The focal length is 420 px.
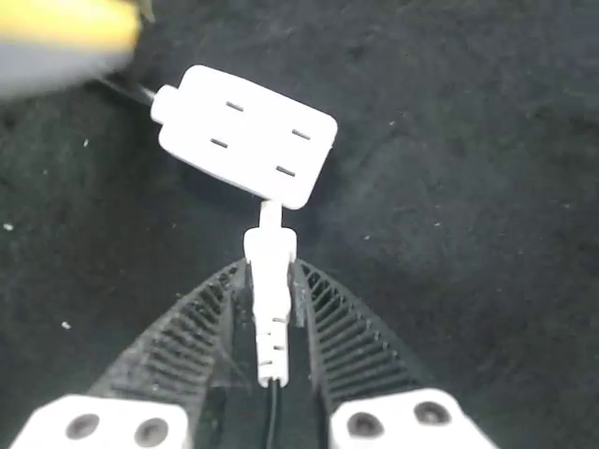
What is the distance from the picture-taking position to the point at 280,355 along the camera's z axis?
0.375ft

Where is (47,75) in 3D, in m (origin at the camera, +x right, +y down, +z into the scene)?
(-0.055, -0.032, 0.095)

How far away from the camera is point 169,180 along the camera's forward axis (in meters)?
0.147

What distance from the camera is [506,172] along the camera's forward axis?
147 millimetres

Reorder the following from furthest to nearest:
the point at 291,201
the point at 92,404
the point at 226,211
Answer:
1. the point at 226,211
2. the point at 291,201
3. the point at 92,404

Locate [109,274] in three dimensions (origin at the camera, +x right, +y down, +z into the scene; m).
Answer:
(-0.064, 0.019, 0.148)

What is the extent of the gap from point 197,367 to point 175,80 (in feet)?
0.324

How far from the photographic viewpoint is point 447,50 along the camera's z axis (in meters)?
0.146

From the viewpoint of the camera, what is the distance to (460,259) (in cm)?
14.8

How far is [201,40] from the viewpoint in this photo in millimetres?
145

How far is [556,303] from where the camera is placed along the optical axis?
0.487 feet

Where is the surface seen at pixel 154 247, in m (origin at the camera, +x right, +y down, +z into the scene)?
(-0.048, 0.010, 0.148)

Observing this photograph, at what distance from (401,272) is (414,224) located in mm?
18

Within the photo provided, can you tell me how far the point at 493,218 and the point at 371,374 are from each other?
0.088 meters

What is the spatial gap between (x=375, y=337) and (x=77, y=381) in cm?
11.3

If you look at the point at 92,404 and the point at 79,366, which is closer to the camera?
the point at 92,404

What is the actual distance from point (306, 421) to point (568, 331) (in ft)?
0.317

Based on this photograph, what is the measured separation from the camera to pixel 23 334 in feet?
0.487

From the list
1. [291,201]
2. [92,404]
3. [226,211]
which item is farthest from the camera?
[226,211]

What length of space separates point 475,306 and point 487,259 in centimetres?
1.7

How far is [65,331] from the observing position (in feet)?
0.487

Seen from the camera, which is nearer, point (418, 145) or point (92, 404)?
point (92, 404)

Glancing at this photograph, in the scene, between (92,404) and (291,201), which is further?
(291,201)
